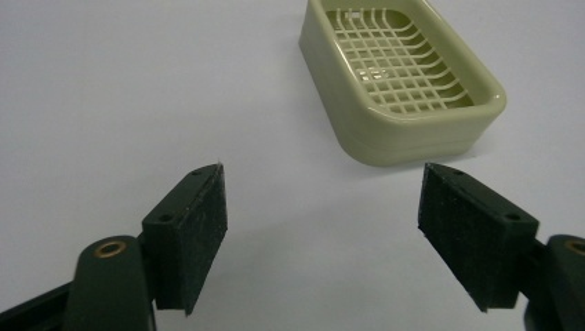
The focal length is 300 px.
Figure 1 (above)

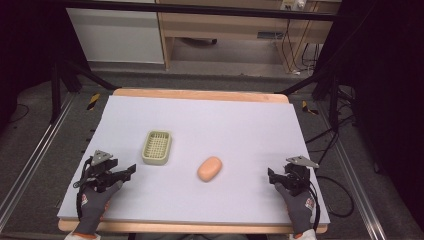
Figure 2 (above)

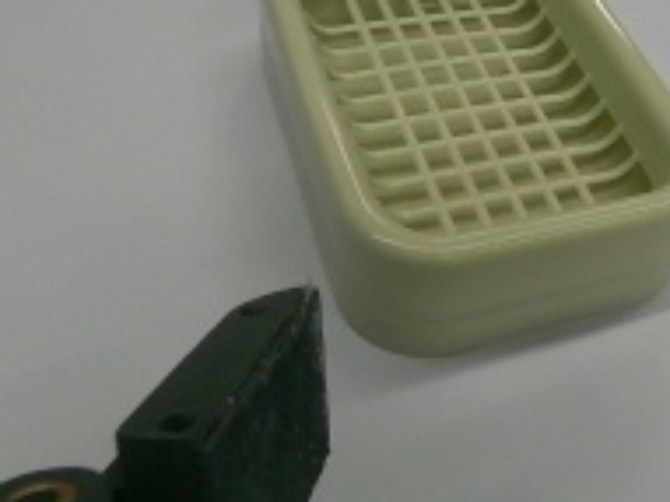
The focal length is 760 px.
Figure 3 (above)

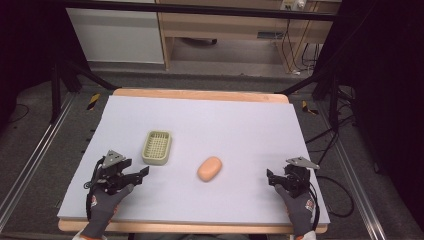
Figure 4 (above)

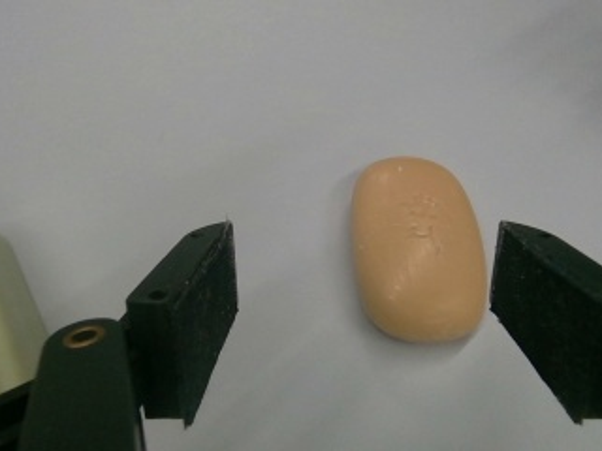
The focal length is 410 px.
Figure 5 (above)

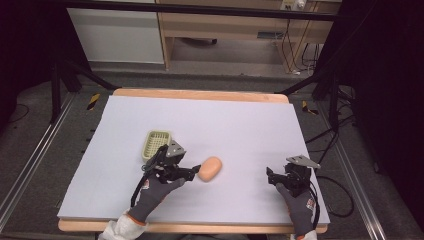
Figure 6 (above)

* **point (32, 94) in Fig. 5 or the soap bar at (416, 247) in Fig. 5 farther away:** point (32, 94) in Fig. 5
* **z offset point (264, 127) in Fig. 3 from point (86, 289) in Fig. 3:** 30 millimeters
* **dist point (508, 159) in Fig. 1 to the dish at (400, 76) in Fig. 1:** 79 millimeters
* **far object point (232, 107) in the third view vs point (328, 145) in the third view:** point (232, 107) in the third view
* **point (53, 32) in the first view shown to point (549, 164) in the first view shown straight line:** 318 millimeters
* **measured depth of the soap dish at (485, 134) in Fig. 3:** 187 millimeters
